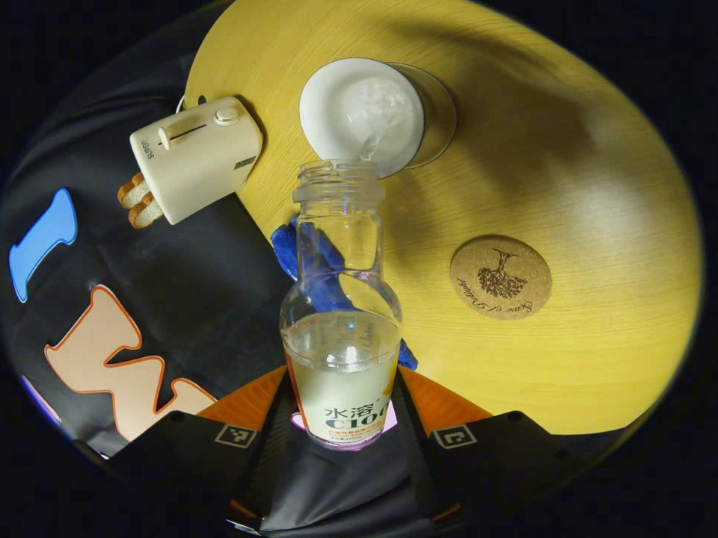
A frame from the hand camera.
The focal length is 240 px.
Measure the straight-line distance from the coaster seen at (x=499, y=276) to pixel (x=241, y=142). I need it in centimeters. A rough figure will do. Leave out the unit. 32
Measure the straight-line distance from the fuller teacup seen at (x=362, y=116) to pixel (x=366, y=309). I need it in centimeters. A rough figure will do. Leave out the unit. 14
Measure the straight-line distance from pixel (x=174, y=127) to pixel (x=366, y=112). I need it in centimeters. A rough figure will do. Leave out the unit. 23
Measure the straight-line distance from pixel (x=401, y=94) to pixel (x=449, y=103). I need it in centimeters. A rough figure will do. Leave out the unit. 3
